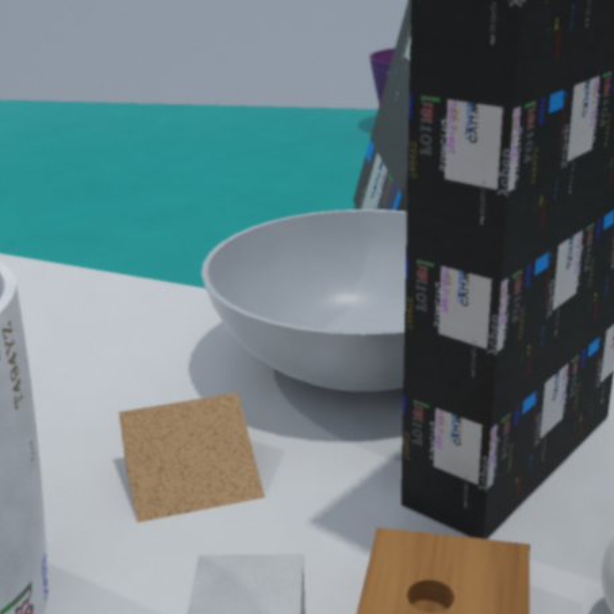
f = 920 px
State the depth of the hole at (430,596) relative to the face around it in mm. 9
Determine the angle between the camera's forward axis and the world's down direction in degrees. 65
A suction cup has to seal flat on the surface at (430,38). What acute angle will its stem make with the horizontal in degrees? 0
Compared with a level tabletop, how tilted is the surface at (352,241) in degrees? 65
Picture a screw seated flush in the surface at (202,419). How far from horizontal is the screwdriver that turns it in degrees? 63
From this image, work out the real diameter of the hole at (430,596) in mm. 16
